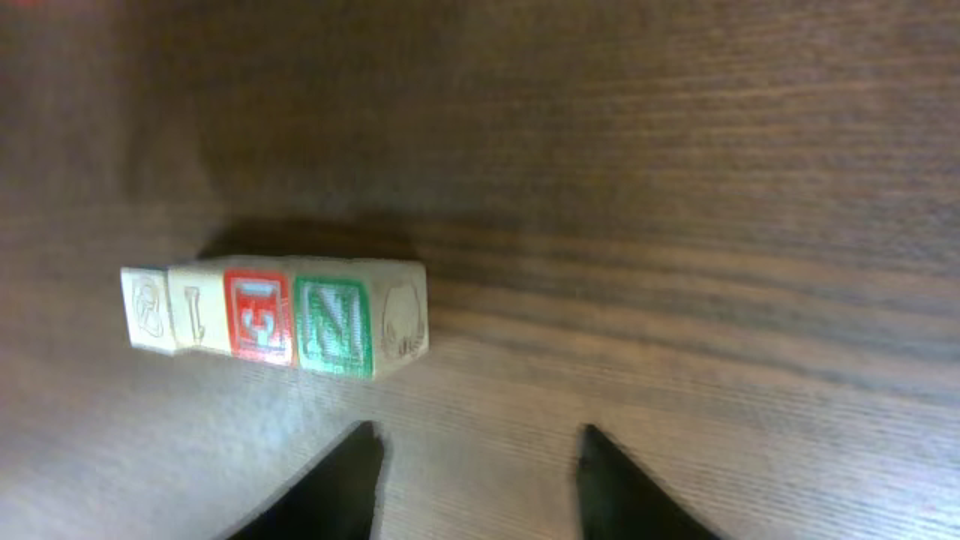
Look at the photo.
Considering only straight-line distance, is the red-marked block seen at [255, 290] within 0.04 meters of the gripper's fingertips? no
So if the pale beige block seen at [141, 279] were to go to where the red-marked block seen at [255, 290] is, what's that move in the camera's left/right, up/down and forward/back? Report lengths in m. 0.056 right, 0.003 down, 0.027 back
